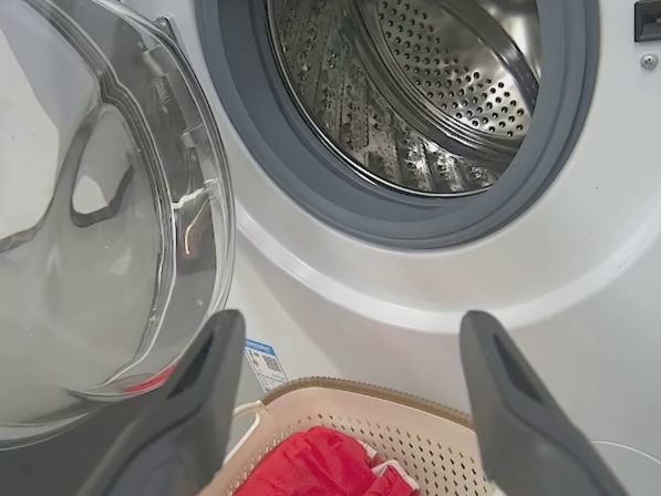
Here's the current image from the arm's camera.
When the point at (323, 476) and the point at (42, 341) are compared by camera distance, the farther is the point at (323, 476).
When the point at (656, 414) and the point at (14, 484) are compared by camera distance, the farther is the point at (656, 414).
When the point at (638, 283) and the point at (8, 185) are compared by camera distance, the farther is the point at (638, 283).
